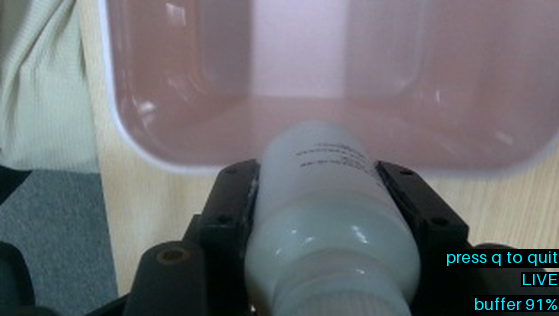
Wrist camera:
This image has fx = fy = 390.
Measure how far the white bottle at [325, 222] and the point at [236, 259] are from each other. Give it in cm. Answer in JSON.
{"estimate_cm": 2}
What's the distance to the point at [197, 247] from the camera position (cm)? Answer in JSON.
{"estimate_cm": 7}
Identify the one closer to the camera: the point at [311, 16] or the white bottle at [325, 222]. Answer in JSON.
{"estimate": "white bottle at [325, 222]"}
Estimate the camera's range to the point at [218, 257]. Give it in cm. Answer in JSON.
{"estimate_cm": 8}
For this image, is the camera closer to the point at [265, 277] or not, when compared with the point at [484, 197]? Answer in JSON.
{"estimate": true}
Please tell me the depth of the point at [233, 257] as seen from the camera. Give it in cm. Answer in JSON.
{"estimate_cm": 8}
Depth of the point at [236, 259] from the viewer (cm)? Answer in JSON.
{"estimate_cm": 8}
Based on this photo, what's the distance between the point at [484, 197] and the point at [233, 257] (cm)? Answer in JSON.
{"estimate_cm": 26}
